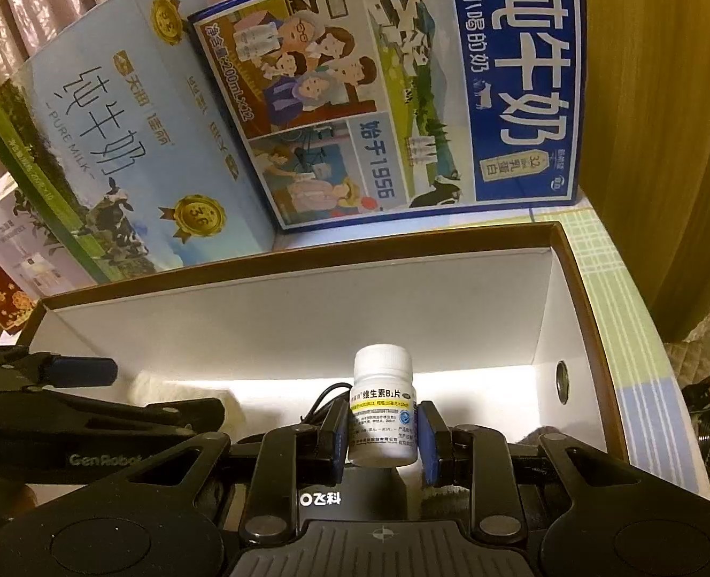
I wonder if the point at [145, 386] is further away from the camera than the point at [194, 458]. Yes or no? Yes.
I wonder if the point at [460, 336] is further away from the camera than the point at [202, 452]. Yes or no? Yes.
I wonder if the point at [538, 255] is further away from the camera than the point at [560, 487]. Yes or no? Yes.
Could you estimate how far the point at [215, 37] is from the camera? Round it. About 24 centimetres.
